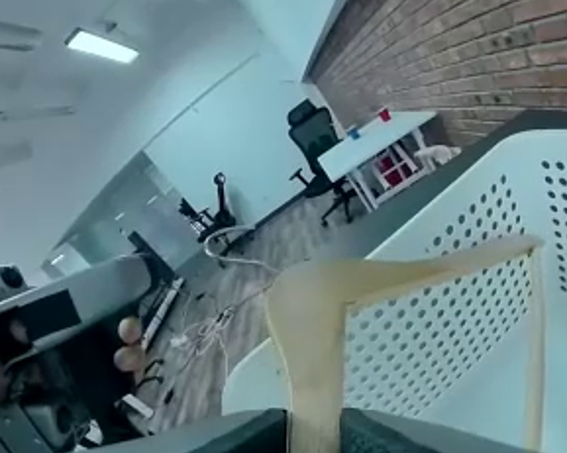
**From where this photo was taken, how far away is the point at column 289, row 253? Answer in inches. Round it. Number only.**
125

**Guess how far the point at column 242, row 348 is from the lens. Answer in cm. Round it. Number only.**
222

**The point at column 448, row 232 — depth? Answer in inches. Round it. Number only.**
9

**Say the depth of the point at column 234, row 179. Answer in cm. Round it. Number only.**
448

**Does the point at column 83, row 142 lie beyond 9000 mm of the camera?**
No

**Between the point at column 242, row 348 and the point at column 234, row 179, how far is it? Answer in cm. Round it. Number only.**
283

